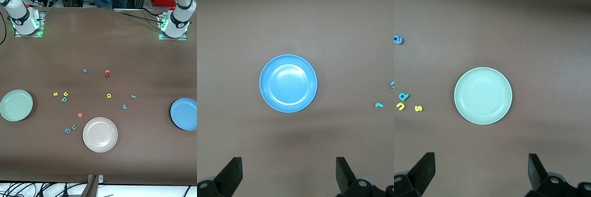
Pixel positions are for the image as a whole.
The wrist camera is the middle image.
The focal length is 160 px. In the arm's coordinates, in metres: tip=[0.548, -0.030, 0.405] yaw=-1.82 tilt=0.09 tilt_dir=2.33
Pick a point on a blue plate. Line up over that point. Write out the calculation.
Blue plate: pixel (288, 83)
Going straight down, the gripper lands at: (302, 99)
Error right in the image ≈ -0.047 m
Error up in the image ≈ 0.055 m
Image right, in the arm's axes = (cos(yaw), sin(yaw)) = (cos(-1.82), sin(-1.82)) = (-0.247, -0.969)
Image up, in the arm's axes = (-sin(yaw), cos(yaw)) = (0.969, -0.247)
Move = error right × image right + error up × image up = -0.047 × (-0.247, -0.969) + 0.055 × (0.969, -0.247) = (0.065, 0.032) m
New position = tip + move = (0.548, -0.030) + (0.065, 0.032) = (0.613, 0.002) m
Length of the move = √(0.065² + 0.032²) = 0.072 m
Lined up before moving (within 0.02 m)? 0.072 ≥ 0.02, so no
